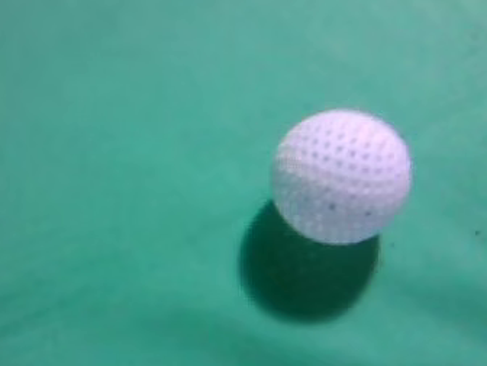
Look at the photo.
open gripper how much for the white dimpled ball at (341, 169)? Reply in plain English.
The real width of the white dimpled ball at (341, 169) is roughly 0.039 meters.
